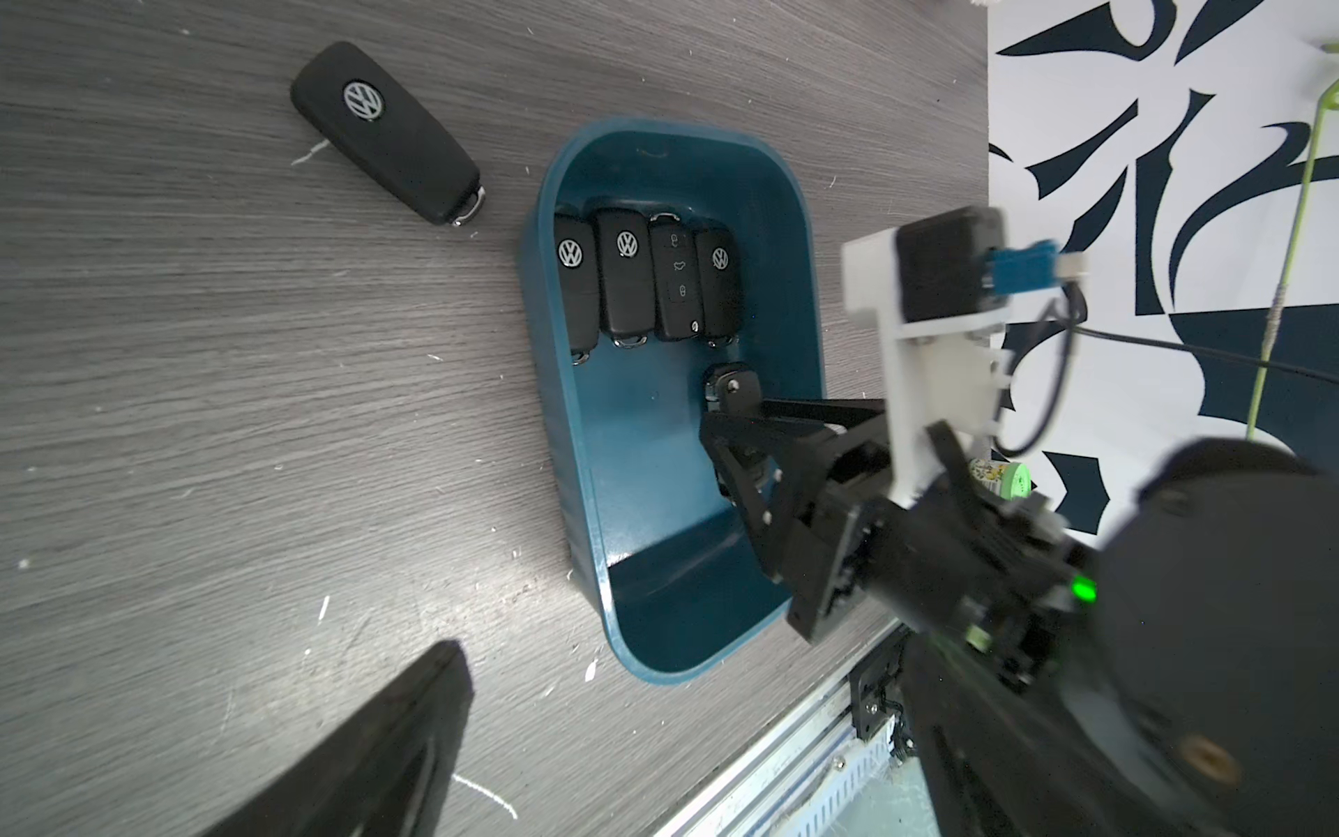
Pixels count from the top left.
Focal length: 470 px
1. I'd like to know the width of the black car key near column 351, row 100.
approximately 3.5 centimeters
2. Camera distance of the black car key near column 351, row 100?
approximately 17.9 centimeters
